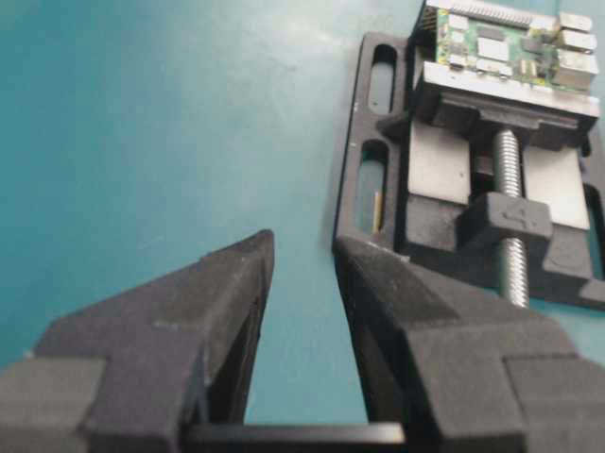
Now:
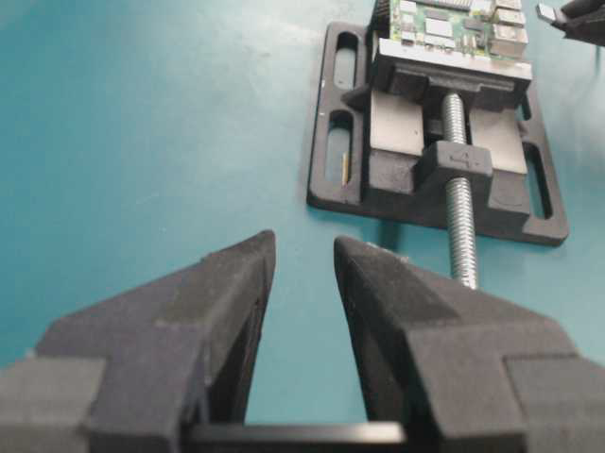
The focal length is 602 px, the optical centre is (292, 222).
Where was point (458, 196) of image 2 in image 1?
[511, 263]
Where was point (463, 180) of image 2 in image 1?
[517, 242]
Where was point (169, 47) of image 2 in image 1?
[185, 57]
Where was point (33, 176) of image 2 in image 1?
[22, 210]
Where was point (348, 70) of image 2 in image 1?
[384, 89]
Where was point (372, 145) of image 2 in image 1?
[411, 190]
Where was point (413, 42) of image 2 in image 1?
[463, 68]
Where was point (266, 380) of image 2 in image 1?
out of view
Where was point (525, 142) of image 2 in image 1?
[585, 186]
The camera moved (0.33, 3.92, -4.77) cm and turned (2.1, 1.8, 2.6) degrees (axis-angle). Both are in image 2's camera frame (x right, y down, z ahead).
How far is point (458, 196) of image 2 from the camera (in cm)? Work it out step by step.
In image 1: (511, 263)
Lens distortion: small
Corrected for the turn = (511, 263) rotated by (-2.1, -1.8, -2.6) degrees = (493, 275)
Shift in y = 275 - 196 = 79 px
Pixels from centre = 275 - 222 = 53 px
Depth = (focal length * move down - pixels from centre * move ahead) / shift = (602 * 3.92 - 53 * (-4.77)) / 79 = (2359.84 - (-252.81)) / 79 = 2612.65 / 79 = 33.1 cm
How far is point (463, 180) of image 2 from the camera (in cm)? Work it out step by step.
In image 1: (517, 242)
Lens distortion: small
Corrected for the turn = (517, 242) rotated by (-2.1, -1.8, -2.6) degrees = (497, 254)
Shift in y = 254 - 180 = 74 px
Pixels from centre = 254 - 222 = 32 px
Depth = (focal length * move down - pixels from centre * move ahead) / shift = (602 * 3.92 - 32 * (-4.77)) / 74 = (2359.84 - (-152.64)) / 74 = 2512.48 / 74 = 34.0 cm
